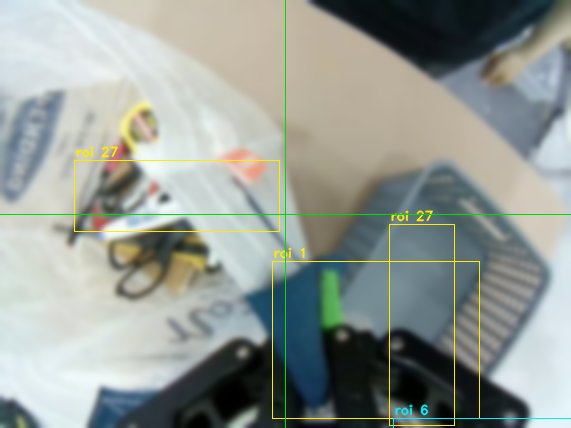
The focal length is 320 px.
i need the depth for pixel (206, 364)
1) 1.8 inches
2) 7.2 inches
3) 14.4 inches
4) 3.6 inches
4)
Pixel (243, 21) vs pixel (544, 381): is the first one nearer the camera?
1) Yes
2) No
1)
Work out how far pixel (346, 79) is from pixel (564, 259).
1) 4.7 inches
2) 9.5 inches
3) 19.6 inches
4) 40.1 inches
3)
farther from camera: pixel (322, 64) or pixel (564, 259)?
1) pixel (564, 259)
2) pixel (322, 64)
1)
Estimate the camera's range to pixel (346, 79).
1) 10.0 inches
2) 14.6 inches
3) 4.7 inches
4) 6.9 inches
2)
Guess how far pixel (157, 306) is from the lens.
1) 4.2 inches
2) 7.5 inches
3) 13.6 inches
3)
